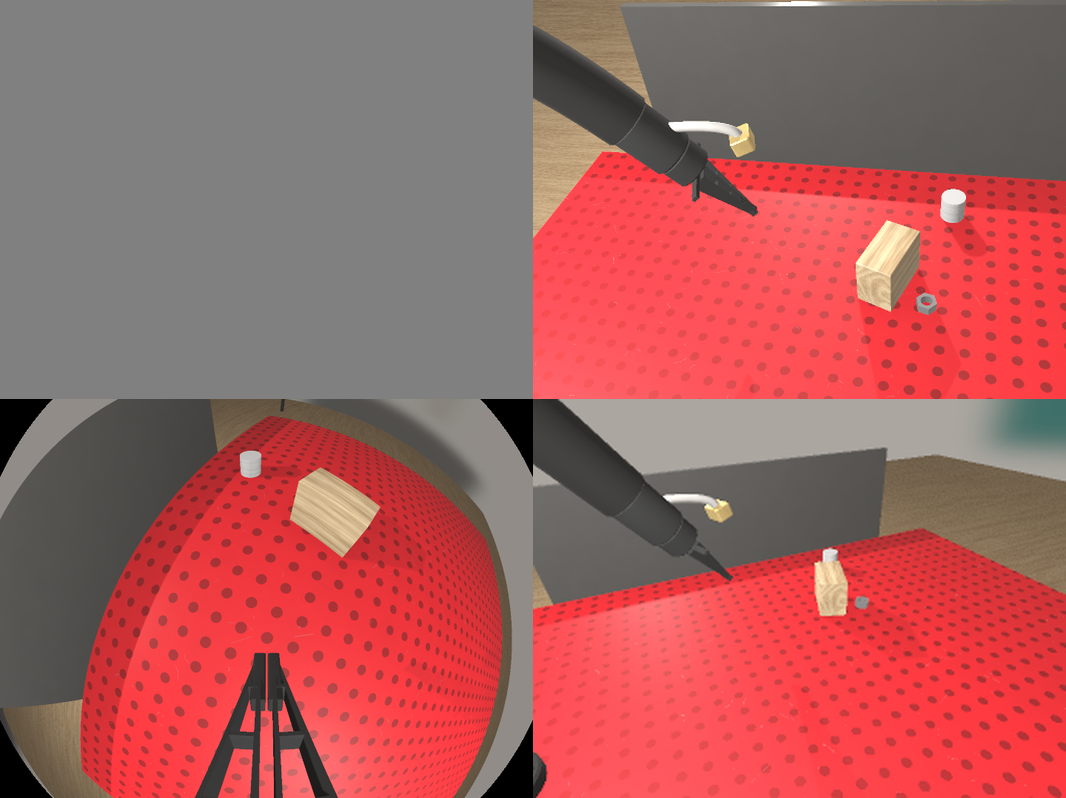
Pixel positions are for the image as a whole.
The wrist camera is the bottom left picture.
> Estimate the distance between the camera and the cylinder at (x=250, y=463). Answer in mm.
251 mm
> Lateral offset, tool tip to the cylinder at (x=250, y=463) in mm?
left: 28 mm
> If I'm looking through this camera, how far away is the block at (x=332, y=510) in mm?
188 mm
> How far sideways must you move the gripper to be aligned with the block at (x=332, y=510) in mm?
right: 77 mm
